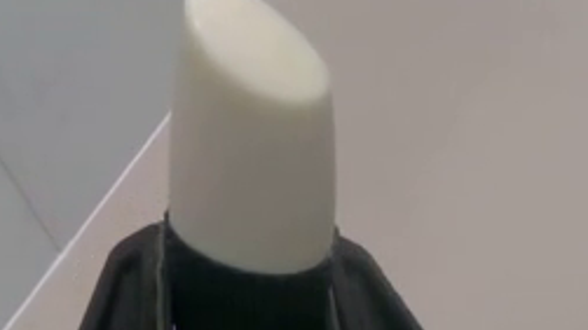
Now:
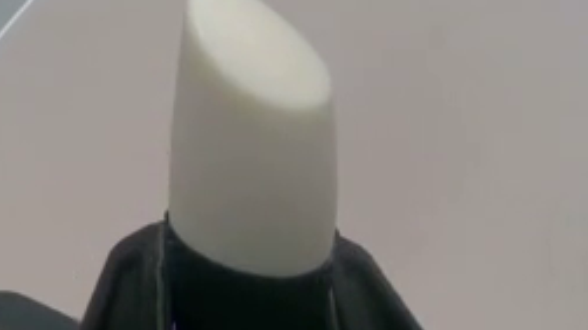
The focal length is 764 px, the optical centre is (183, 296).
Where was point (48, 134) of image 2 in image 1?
hidden
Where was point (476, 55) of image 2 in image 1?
[508, 223]
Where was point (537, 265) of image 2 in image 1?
out of view
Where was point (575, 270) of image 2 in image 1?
out of view
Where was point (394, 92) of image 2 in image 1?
[436, 259]
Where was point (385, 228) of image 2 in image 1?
out of view
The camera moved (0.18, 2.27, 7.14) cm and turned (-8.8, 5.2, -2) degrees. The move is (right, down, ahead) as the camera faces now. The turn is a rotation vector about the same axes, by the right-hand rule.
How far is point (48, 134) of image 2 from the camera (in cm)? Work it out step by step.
In image 1: hidden, so can't triangulate
Depth by eye ≈ 50.3 cm
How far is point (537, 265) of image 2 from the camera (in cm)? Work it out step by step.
In image 1: out of view, so can't triangulate
Depth by eye ≈ 38.2 cm
